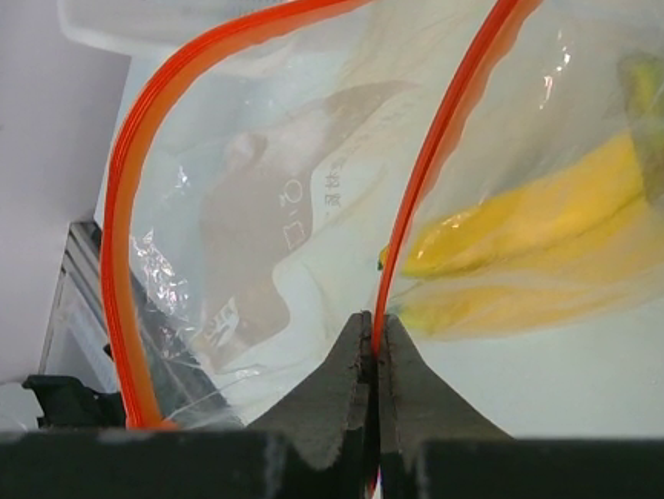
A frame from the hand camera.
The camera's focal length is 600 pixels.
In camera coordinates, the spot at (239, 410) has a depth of 566 mm.
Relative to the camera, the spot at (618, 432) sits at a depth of 313 mm.
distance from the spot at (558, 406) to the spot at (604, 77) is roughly 190 mm
